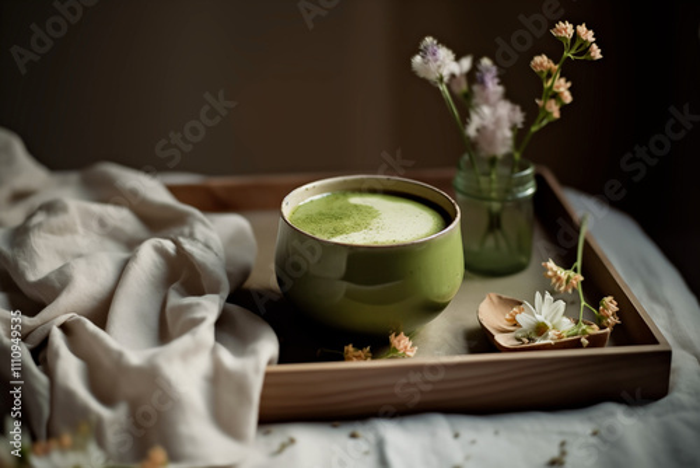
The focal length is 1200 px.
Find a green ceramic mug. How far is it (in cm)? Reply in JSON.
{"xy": [370, 268], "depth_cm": 72.1}
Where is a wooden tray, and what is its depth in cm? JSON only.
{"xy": [451, 335], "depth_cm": 77.9}
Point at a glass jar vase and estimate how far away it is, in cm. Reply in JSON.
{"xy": [496, 215], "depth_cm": 85.6}
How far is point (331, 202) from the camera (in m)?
0.80
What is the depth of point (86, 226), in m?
0.83
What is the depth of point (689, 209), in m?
1.12
